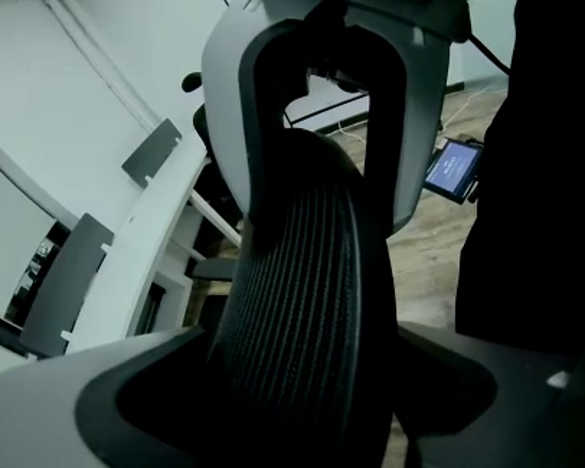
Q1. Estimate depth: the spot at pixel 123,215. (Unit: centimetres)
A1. Approximately 134 cm.

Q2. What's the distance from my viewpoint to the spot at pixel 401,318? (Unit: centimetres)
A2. The camera is 99 cm from the spot at pixel 401,318.

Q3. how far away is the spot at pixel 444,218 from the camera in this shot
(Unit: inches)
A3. Somewhere near 45 in.

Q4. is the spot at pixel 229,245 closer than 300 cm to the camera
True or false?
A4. true

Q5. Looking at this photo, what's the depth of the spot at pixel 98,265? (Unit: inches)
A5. That's 42 in.

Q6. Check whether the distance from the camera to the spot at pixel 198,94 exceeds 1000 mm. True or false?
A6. true

